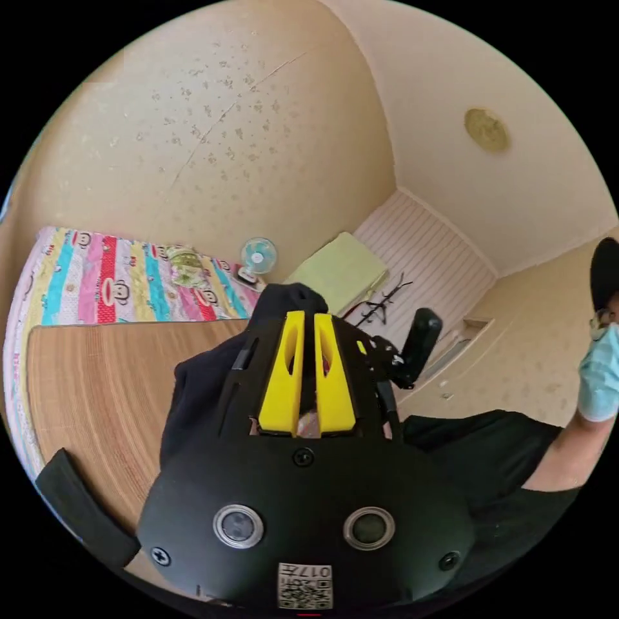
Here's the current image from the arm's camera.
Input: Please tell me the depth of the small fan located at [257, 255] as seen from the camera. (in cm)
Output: ~163.2cm
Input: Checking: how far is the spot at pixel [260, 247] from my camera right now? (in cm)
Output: ~159.2cm
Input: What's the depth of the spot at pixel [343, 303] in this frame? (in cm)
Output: ~256.7cm
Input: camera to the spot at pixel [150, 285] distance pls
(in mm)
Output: ~819mm
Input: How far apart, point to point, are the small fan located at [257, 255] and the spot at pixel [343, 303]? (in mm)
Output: ~1403mm
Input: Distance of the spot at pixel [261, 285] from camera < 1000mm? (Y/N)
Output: N
